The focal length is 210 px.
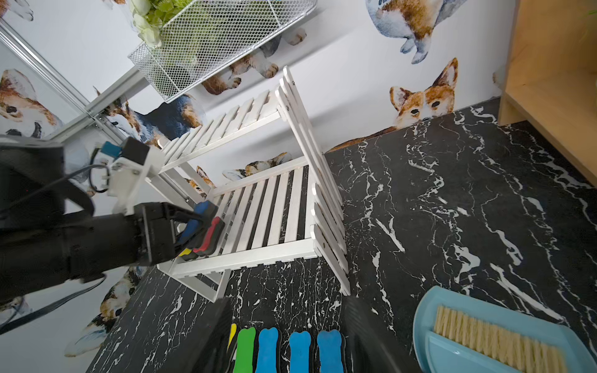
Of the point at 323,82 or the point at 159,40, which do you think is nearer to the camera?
the point at 159,40

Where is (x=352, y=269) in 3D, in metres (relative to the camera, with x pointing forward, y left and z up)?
(0.379, -0.114, -0.137)

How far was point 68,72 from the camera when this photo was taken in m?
0.644

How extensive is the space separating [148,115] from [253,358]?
75.2 cm

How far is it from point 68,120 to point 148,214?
2.364ft

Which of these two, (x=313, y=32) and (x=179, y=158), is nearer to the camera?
(x=179, y=158)

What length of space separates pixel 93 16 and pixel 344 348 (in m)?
0.883

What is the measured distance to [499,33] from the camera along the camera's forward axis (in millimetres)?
430

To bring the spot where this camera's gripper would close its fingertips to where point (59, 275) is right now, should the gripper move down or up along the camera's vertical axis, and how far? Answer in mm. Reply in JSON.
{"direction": "down", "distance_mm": 26}

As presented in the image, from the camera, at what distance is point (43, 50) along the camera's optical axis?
61.0 cm

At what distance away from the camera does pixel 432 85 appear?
1.680ft

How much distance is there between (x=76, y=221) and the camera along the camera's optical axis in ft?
0.715

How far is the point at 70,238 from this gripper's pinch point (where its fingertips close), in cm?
24.4

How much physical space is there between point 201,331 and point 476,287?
0.364 metres

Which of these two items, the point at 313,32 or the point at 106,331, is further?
the point at 106,331

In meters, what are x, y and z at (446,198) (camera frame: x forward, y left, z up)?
(0.380, -0.286, -0.017)

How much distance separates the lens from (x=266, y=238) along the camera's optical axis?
0.372 metres

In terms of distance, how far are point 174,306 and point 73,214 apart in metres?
0.407

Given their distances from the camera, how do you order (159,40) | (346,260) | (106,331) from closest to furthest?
1. (346,260)
2. (159,40)
3. (106,331)

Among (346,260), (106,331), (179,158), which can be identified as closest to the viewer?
(179,158)

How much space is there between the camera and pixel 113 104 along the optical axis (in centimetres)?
70.8

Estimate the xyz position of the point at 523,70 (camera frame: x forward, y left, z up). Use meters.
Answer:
(0.357, -0.401, 0.189)

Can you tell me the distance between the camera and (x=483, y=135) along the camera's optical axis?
1.406 ft

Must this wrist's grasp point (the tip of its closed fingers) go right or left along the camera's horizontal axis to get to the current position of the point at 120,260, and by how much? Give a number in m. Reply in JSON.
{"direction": "left", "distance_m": 0.194}

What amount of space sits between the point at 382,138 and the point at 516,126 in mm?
251

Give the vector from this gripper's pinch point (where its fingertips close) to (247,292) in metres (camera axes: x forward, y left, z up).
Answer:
(0.357, 0.092, -0.158)

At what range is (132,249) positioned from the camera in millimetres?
246
